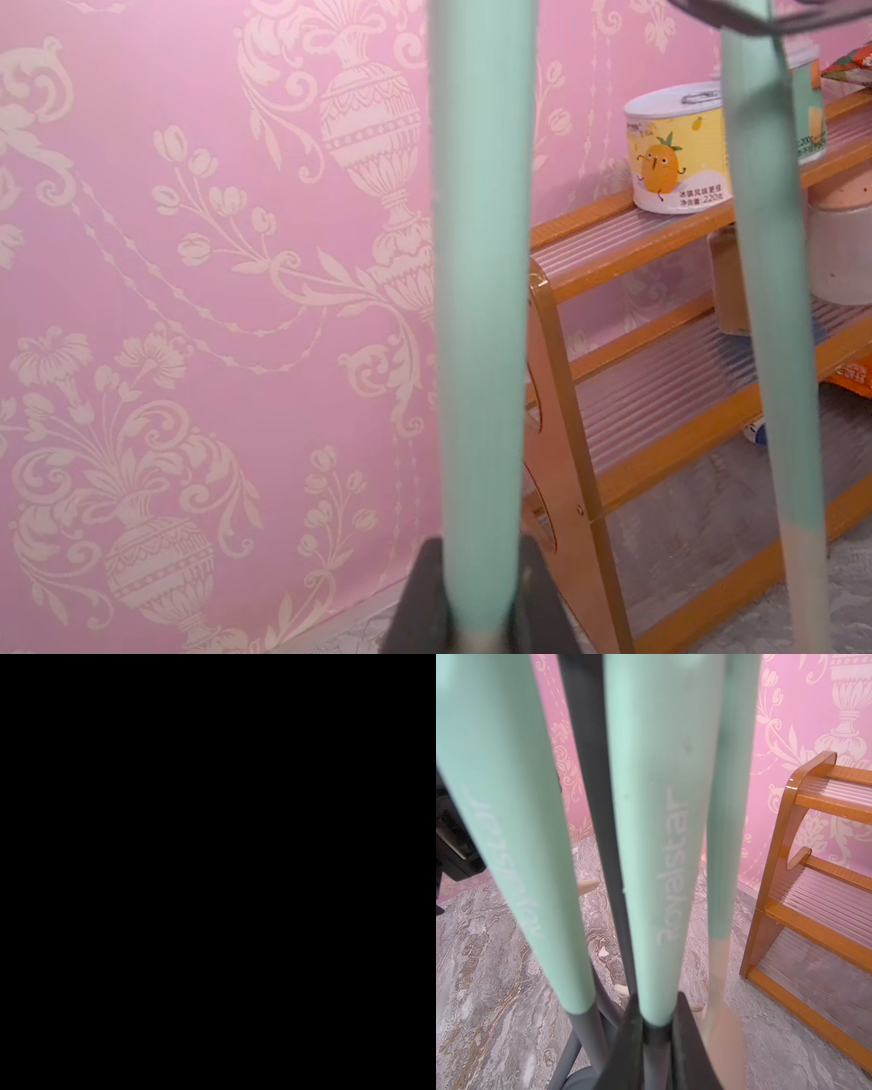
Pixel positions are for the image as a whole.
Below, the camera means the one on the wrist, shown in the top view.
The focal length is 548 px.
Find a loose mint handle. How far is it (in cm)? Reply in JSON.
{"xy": [479, 195], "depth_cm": 5.6}
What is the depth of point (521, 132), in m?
0.055
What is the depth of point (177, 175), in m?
0.406
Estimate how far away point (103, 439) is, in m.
0.427
